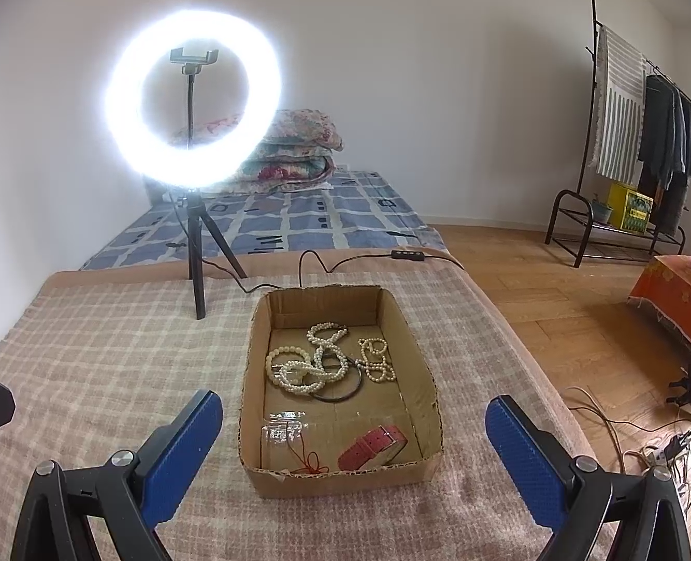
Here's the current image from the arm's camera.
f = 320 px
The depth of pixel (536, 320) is 1036 mm.
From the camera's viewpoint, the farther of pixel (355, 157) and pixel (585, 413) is pixel (355, 157).
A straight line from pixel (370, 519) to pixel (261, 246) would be 641 mm long.
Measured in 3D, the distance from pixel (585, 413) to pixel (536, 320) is 452 mm.
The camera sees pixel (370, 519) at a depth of 218 mm.
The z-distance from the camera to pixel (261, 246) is 746 mm.
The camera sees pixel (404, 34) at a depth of 1292 mm.
